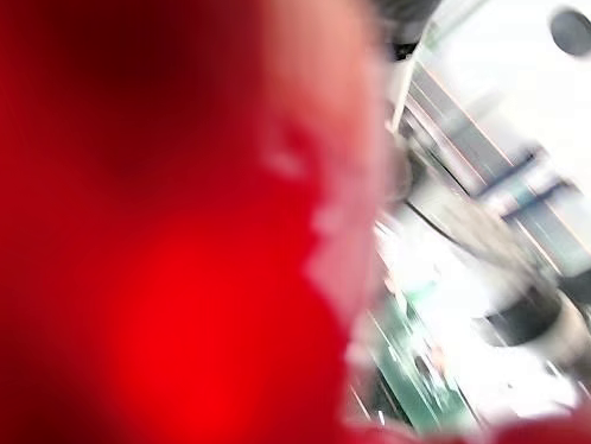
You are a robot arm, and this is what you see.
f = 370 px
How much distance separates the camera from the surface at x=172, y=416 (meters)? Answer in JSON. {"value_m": 0.07}
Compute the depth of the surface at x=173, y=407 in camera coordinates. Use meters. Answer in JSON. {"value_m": 0.07}
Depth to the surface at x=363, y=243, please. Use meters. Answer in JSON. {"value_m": 0.11}
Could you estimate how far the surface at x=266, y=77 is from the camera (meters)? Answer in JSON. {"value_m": 0.08}
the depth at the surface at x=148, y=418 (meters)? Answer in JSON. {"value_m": 0.06}
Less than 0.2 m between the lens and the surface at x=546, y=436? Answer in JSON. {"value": true}
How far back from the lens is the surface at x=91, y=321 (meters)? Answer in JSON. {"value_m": 0.06}
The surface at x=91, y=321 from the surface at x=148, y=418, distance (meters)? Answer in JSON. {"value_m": 0.02}
